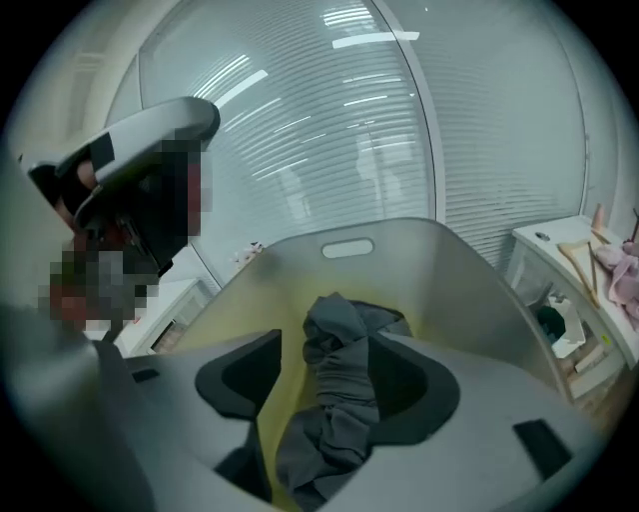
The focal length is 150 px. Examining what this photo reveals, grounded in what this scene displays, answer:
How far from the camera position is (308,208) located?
1.598 feet

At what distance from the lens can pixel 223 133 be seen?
380 millimetres

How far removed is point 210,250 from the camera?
2.229 ft

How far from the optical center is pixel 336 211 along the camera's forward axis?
1.561 feet

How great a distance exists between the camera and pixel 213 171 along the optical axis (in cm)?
45.9

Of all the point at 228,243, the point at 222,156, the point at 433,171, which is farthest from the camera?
the point at 228,243

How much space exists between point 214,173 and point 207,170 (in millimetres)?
39

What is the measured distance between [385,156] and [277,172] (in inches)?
13.08

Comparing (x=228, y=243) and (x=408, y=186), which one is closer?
(x=408, y=186)

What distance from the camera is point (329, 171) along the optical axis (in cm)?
41.3

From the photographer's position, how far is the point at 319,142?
37.3cm

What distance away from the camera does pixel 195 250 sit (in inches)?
26.46

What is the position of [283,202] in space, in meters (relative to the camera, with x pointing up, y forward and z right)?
(0.182, 0.490, -0.130)

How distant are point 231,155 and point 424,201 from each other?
2.165 feet

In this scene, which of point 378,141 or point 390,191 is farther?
point 390,191

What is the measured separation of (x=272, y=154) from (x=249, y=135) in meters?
0.106

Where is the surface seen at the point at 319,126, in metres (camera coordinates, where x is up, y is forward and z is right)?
(0.363, 0.347, -0.003)

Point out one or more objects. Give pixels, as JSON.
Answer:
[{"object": "laundry", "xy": [339, 399]}]
